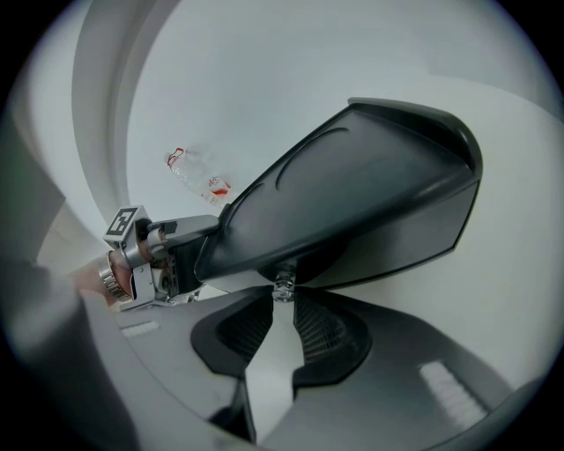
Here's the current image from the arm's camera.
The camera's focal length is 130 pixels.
Input: The box near column 352, row 194 is how far from the camera, in millimetres? Digits only.
Output: 56
Input: What depth would a depth sensor at the camera report for the small metal drawer knob near column 283, row 286, in millimetres? Digits only.
Output: 100
Input: What's the distance between the box near column 352, row 194 and the small metal drawer knob near column 283, row 286, in millimetres? Digits only.
Output: 84
Input: Would you say pixel column 256, row 254 lies more than 50 mm from where the camera is? Reply YES or NO.
Output: YES
